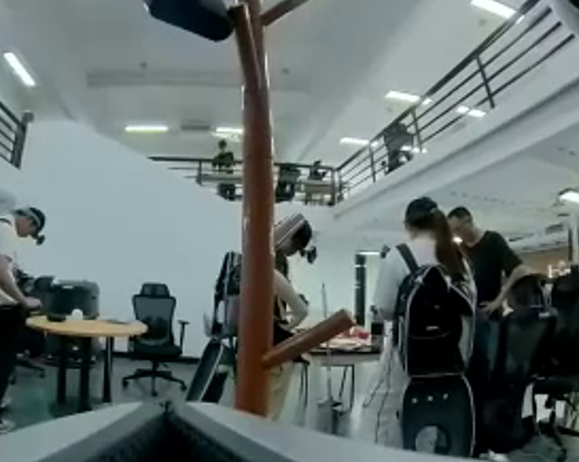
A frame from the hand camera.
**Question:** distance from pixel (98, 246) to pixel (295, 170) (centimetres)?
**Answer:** roughly 483.0cm

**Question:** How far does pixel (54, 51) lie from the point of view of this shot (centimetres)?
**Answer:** It's 467.5cm away.

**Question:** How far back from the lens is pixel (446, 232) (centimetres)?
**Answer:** It's about 162.8cm away.

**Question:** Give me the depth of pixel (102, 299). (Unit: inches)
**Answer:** It's about 153.2in away.

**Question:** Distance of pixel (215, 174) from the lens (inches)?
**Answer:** That's 281.4in.

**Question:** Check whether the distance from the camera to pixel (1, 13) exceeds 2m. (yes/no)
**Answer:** Yes.

